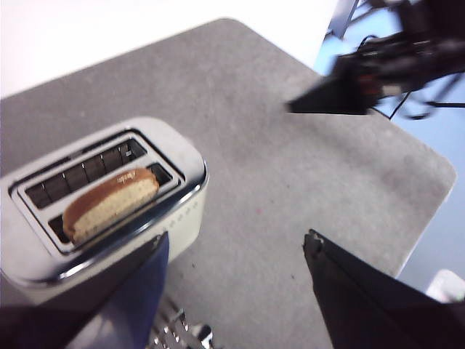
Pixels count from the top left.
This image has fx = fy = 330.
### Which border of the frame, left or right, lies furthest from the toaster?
Right.

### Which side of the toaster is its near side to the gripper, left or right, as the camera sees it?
Right.

